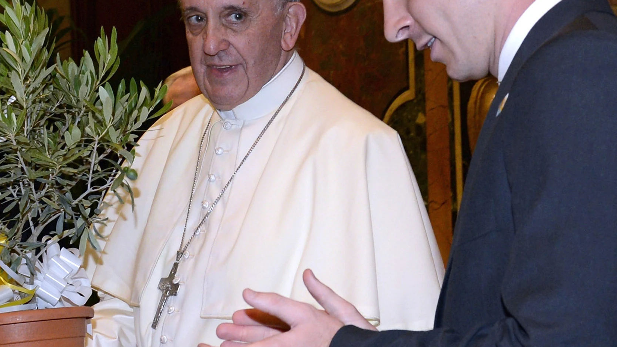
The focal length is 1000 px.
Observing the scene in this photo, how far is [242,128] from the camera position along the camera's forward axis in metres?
2.50

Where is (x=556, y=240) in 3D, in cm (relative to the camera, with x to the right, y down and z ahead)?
(28, 7, 114)

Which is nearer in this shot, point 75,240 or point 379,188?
point 75,240

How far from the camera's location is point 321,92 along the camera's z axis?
245 centimetres

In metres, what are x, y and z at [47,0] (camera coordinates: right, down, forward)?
(-2.03, -1.35, 7.61)

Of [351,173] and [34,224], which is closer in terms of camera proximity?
[34,224]

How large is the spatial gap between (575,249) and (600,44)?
0.81 ft

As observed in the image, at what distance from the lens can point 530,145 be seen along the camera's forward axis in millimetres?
1210

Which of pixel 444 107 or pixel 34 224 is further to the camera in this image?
pixel 444 107

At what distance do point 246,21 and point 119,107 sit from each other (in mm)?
666

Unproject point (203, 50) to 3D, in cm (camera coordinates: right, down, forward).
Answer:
(-24, -29, 231)

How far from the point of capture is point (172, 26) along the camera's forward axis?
7118 mm

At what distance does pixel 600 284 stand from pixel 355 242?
1044mm

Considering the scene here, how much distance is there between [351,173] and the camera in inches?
87.2

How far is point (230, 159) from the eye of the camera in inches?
97.3

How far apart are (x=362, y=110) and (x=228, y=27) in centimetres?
38

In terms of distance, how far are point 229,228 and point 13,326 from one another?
2.40 feet

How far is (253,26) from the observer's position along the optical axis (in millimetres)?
2324

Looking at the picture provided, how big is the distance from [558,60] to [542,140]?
0.10 metres

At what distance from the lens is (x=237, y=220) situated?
2294 mm

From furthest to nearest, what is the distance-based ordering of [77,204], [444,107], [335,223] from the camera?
[444,107]
[335,223]
[77,204]

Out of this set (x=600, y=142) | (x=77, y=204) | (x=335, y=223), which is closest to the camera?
(x=600, y=142)

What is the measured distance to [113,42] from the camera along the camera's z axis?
1.72m
